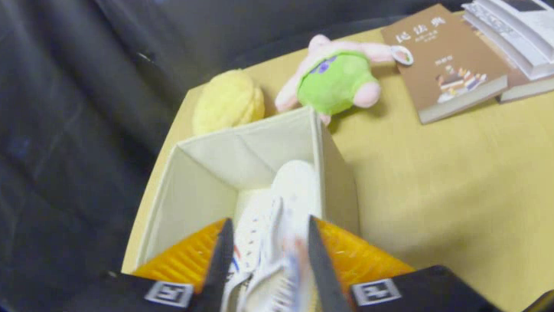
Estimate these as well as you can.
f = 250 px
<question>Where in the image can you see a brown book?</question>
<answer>(450,67)</answer>
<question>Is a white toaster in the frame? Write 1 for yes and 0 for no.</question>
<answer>0</answer>
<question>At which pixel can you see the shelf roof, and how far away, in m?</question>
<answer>no shelf roof visible</answer>
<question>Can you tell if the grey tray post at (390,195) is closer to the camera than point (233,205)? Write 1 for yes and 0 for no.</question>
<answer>grey tray post not visible</answer>
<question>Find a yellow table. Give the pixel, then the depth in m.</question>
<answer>(470,194), 0.267 m</answer>
